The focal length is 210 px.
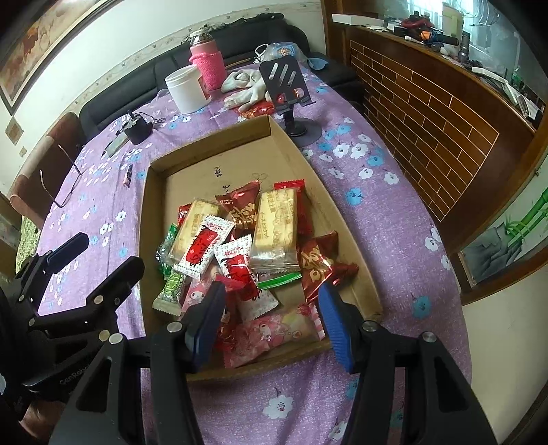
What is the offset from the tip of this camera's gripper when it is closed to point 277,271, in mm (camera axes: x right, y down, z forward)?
(4, 0, 52)

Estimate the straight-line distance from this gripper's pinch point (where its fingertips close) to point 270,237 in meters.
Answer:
0.064

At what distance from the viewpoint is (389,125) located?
2.705ft

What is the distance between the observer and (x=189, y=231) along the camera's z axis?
225mm

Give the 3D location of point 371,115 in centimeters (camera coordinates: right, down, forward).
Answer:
(55.2, -63.4, 94.7)

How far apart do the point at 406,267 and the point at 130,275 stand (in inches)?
9.39

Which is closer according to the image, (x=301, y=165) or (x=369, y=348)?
(x=369, y=348)

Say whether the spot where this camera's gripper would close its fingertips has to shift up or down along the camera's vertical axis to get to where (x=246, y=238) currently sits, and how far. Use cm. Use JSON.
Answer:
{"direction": "up", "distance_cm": 2.8}

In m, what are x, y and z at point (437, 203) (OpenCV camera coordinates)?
(0.725, -0.116, 0.711)

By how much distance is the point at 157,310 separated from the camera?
0.621ft

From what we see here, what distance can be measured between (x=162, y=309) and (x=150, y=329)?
2.7 cm

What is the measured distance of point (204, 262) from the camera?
19.5cm

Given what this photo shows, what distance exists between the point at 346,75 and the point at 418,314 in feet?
3.900

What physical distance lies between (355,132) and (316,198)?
0.129 metres

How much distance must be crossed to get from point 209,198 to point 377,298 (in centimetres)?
22.8

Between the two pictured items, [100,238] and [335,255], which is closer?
[335,255]

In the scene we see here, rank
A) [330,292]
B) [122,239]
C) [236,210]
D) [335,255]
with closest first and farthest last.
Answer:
[330,292]
[335,255]
[236,210]
[122,239]

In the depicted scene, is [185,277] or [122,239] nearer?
[185,277]

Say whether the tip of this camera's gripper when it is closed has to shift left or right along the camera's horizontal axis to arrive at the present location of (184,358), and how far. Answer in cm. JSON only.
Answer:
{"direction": "left", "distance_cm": 3.2}

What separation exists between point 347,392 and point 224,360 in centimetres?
11.3

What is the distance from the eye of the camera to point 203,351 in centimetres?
6.9

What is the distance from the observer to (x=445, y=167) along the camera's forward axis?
58.9 centimetres

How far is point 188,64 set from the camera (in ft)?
3.295

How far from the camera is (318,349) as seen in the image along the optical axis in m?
0.132

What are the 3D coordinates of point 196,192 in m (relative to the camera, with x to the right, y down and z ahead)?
(-0.106, -0.052, 0.278)

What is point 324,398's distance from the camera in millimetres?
134

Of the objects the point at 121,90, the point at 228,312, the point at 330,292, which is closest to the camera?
the point at 330,292
